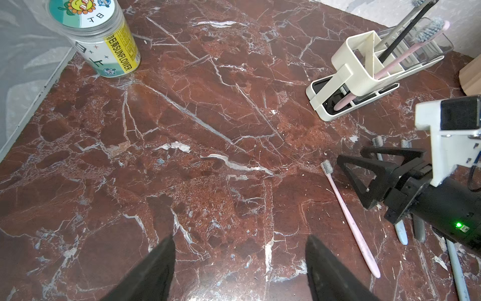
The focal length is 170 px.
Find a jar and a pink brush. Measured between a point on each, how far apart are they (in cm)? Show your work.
Jar: pixel (91, 22), depth ≈ 22.0 cm
Pink brush: pixel (438, 25), depth ≈ 16.1 cm
Offset in the image plane ≈ 38.8 cm
Depth offset = 22.0 - 16.1 = 5.9 cm
Total distance = √(offset in the image plane² + depth offset²) = √(38.8² + 5.9²) = 39.2 cm
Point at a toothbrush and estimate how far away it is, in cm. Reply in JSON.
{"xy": [328, 169], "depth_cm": 30.9}
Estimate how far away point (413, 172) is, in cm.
20.4
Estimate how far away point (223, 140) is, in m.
0.294
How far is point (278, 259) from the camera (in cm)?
25.2
